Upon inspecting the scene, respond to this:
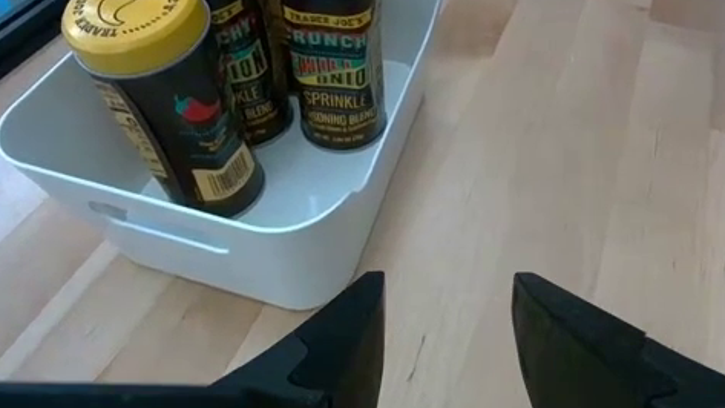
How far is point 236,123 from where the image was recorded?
228 millimetres

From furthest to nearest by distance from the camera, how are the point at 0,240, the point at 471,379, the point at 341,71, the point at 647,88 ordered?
1. the point at 647,88
2. the point at 0,240
3. the point at 341,71
4. the point at 471,379

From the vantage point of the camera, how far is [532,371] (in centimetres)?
8.8

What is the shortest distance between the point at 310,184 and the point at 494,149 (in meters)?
0.107

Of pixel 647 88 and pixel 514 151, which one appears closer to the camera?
pixel 514 151

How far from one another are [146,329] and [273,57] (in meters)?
0.144

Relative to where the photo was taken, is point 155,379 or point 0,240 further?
point 0,240

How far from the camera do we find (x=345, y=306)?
0.086 meters

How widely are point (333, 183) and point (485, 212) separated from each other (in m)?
0.082

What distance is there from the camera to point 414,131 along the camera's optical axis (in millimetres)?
294

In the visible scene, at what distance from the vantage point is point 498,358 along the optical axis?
0.702 ft

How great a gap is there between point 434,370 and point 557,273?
0.077m

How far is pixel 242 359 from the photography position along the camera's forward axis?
0.720ft

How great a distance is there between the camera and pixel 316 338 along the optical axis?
0.239ft

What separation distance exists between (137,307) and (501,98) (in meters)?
0.235

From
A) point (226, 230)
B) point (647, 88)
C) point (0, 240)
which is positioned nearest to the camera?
point (226, 230)

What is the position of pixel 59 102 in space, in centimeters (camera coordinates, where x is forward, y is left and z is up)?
(21.4, 12.7, 4.3)

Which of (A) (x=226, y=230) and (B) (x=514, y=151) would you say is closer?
(A) (x=226, y=230)

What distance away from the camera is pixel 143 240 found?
0.693ft

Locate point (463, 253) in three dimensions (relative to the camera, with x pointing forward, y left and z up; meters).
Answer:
(0.245, -0.051, -0.025)

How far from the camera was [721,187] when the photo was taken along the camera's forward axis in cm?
26.1

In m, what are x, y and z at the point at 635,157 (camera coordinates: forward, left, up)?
(0.276, -0.156, 0.027)

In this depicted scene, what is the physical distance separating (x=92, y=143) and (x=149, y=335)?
0.092 metres
